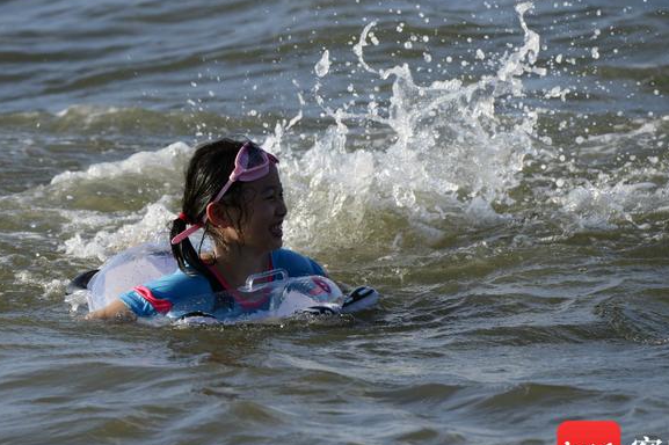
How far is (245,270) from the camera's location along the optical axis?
11.4 meters

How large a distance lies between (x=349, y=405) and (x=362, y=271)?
4.61m

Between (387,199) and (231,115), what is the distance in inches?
231

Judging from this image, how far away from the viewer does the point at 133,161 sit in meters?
18.1

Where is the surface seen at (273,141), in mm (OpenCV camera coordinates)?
(-367, -481, 16702)

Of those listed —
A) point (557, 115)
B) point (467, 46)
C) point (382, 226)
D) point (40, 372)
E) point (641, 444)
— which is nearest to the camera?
point (641, 444)

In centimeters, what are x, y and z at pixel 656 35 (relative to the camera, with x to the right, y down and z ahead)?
(272, -158, 2363)

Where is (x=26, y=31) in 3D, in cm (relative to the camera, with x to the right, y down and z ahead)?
(-312, -193, 2829)

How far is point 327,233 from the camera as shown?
15000mm

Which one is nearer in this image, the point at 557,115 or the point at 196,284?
the point at 196,284

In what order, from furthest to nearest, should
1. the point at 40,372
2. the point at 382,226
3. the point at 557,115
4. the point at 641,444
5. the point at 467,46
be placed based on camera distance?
the point at 467,46 > the point at 557,115 > the point at 382,226 > the point at 40,372 > the point at 641,444

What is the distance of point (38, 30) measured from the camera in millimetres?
28317

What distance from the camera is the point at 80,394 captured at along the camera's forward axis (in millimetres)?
9459

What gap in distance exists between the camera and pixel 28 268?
13.8 meters

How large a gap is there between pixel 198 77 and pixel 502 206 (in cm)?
875

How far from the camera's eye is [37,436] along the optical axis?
8623 millimetres

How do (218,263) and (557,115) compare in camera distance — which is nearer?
(218,263)

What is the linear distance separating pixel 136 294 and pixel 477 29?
13264mm

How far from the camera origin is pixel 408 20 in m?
25.2

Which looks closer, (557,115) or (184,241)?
(184,241)

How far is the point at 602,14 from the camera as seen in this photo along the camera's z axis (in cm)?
2505

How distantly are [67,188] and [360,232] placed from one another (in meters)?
2.77

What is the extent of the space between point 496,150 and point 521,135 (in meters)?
0.35
